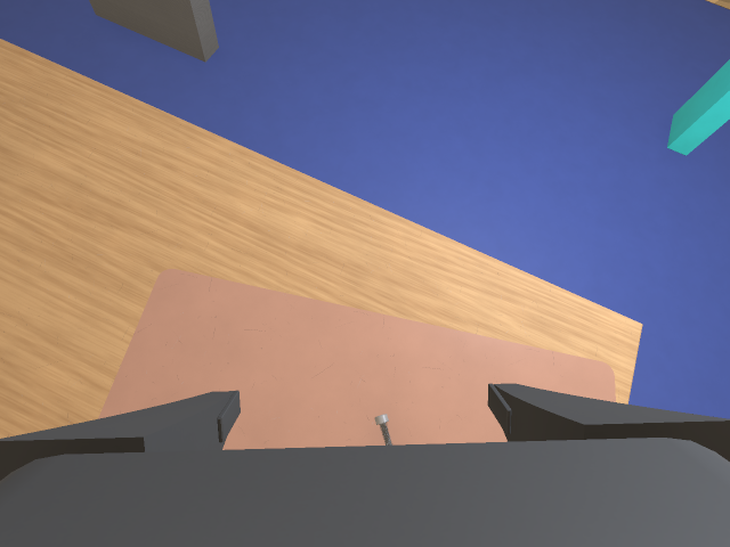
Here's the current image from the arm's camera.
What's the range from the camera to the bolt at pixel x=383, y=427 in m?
0.43 metres.
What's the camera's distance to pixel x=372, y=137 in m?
1.46 metres.
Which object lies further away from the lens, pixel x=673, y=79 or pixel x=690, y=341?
Pixel x=673, y=79.
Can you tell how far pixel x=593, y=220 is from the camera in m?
1.42 metres.
